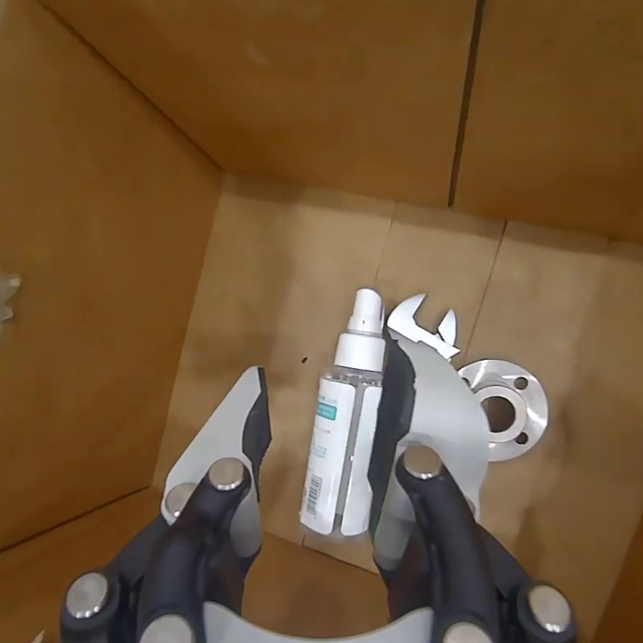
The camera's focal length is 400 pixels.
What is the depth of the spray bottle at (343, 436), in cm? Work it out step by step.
Actual span ≈ 13.0 cm
Endpoints: (332, 538), (360, 288)
Span in the image = √((360 - 332)² + (538 - 288)²) = 252 px
Distance = focal length · actual span / span in the image = 400 · 13.0 / 252 = 20.6 cm
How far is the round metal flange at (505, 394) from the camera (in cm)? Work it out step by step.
Actual span ≈ 5.2 cm
Endpoints: (493, 359), (525, 452)
Span in the image = √((525 - 493)² + (452 - 359)²) = 98 px
Distance = focal length · actual span / span in the image = 400 · 5.2 / 98 = 21.2 cm
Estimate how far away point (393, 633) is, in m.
0.061
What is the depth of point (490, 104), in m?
0.129
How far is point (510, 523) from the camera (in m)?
0.220
